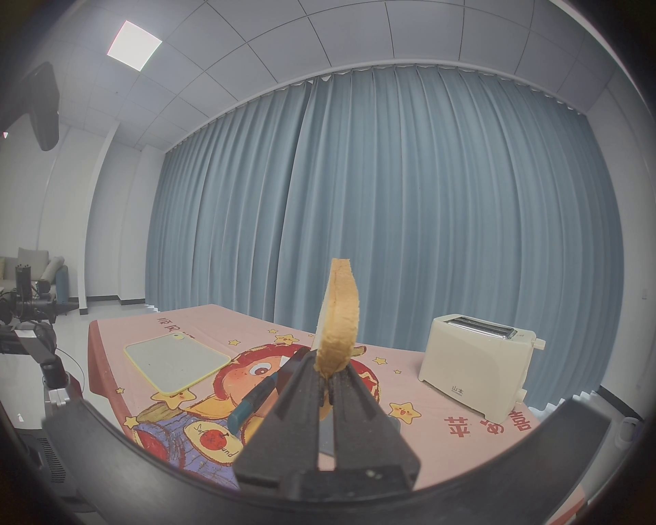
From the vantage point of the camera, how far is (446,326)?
33.0 cm

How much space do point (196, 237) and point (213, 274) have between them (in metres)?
0.528

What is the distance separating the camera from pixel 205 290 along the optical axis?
1571mm

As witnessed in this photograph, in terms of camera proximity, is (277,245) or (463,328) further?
(277,245)

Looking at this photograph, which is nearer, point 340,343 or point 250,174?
point 340,343

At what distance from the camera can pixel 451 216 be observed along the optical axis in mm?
901

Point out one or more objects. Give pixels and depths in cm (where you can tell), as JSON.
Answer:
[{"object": "toaster", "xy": [479, 362], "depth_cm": 24.4}, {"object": "bread", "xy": [336, 319]}]

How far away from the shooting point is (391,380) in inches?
14.07

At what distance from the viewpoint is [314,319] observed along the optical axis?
1.175 metres

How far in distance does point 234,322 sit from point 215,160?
195.3cm

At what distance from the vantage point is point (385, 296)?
100.5 cm

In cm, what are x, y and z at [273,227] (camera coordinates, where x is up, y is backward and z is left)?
(25.2, -125.3, 39.7)

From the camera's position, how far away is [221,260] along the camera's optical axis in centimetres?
147.5

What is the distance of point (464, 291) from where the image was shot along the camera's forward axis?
0.864 m

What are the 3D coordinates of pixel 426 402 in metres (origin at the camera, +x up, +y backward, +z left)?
(-0.283, -0.271, -0.198)

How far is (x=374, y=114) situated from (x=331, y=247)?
3.454 feet

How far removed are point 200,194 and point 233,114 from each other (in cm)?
108.9

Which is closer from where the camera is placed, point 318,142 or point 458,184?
point 458,184
